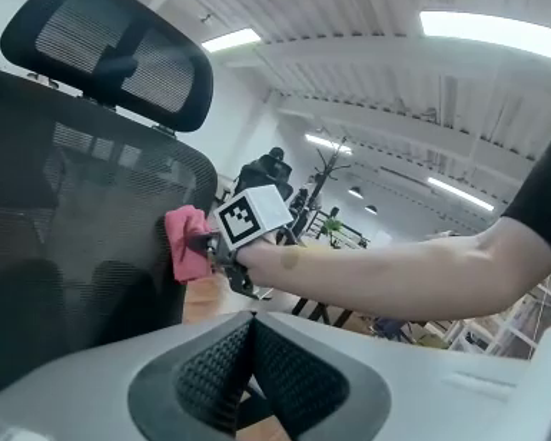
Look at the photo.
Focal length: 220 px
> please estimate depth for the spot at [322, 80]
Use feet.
10.4 feet
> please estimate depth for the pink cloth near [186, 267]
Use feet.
1.2 feet
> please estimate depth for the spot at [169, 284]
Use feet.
1.2 feet
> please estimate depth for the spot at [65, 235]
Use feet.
0.7 feet
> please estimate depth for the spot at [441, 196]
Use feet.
13.8 feet
